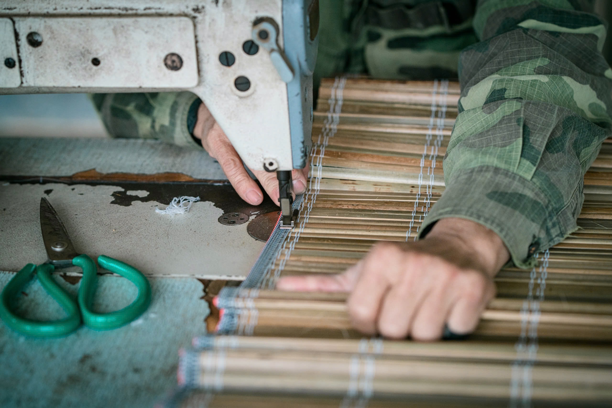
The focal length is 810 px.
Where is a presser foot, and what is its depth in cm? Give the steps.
Position in the image: (286, 200)
Edges: (284, 171), (287, 228)
Size in the image = sqrt((287 - 284)^2 + (228 - 171)^2) = 57 px
Real size: about 6.5 cm
Distance = focal length * real size / size in the image = 810 * 6.5 / 57 = 92.4 cm
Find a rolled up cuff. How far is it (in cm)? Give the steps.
Position in the image: (502, 210)
Edges: (445, 189), (566, 234)
Size in the image = sqrt((566 - 445)^2 + (234 - 189)^2) = 129 px
Real size: about 13.0 cm
Distance = focal length * real size / size in the image = 810 * 13.0 / 129 = 81.6 cm
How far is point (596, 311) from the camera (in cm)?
75.5
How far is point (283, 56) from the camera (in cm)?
82.2
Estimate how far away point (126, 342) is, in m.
0.778
